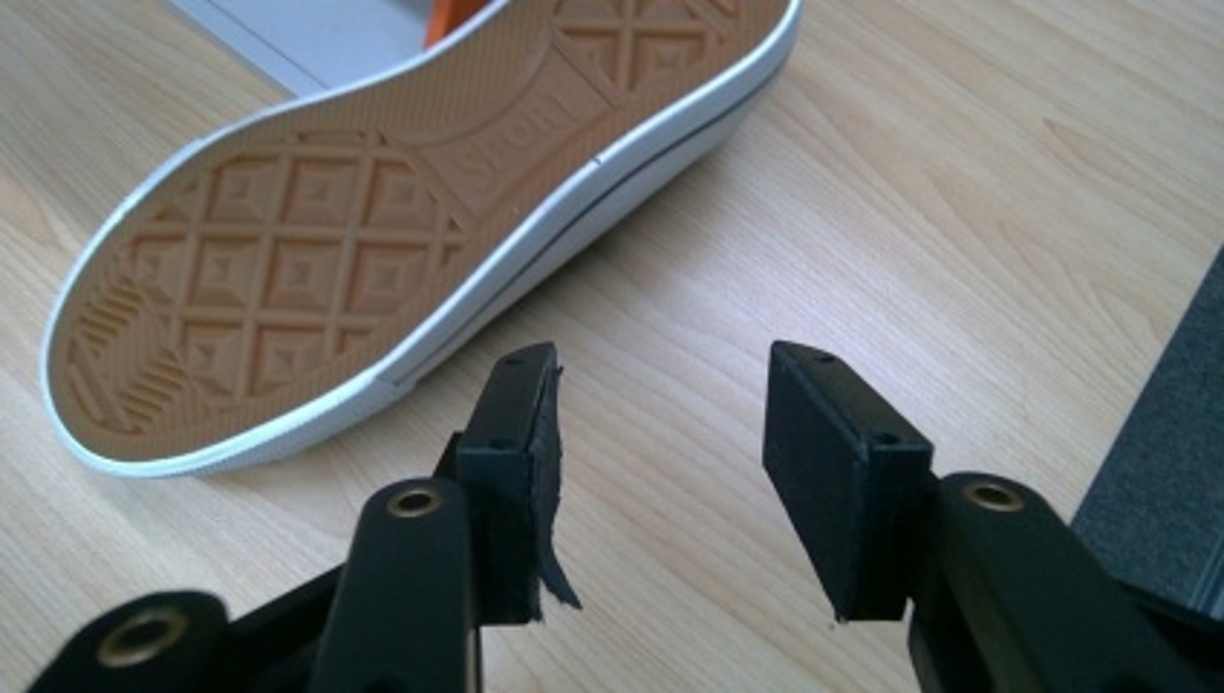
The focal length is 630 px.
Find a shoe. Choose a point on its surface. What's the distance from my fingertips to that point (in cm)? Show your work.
Where the fingertips would meet: at (660, 382), depth ≈ 11.2 cm
Shoe: at (339, 235), depth ≈ 17.2 cm
Forward = object depth - fingertip depth = 17.2 - 11.2 = 6.0 cm
Right of the fingertips ≈ -8.3 cm
Down from the fingertips ≈ -3.7 cm
Distance = sqrt(forward^2 + right^2 + down^2) = sqrt(6.0^2 + (-8.3)^2 + (-3.7)^2) = 10.9 cm
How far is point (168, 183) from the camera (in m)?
0.180
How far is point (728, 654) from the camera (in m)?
0.196
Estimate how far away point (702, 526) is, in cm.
20.7
